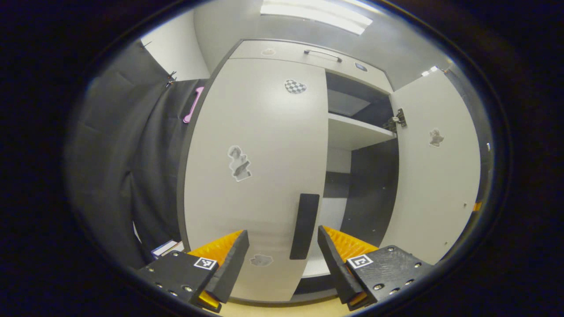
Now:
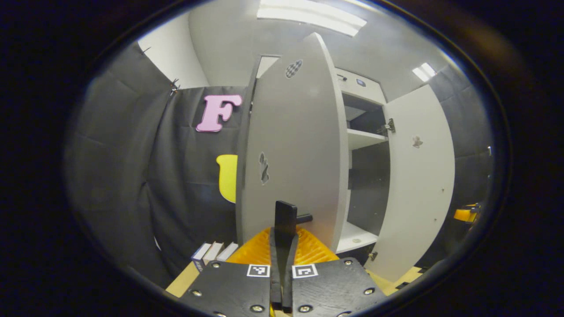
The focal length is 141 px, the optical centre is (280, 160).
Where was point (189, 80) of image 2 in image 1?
[188, 73]
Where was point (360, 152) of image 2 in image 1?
[360, 154]
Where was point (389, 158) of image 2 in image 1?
[397, 160]
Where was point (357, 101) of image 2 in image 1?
[359, 89]
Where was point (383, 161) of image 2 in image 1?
[388, 165]
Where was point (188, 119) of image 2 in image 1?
[178, 111]
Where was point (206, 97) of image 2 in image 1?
[197, 89]
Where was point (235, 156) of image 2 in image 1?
hidden
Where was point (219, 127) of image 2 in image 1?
hidden
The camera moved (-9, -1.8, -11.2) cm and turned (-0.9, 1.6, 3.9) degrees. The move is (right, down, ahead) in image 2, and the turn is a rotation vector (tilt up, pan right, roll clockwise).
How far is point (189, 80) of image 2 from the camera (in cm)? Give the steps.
Match in image 1: (188, 73)
Lens distortion: too large to triangulate
Depth ≈ 133.4 cm
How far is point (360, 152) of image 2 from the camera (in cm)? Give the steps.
Match in image 1: (360, 154)
Lens distortion: too large to triangulate
Depth ≈ 64.1 cm
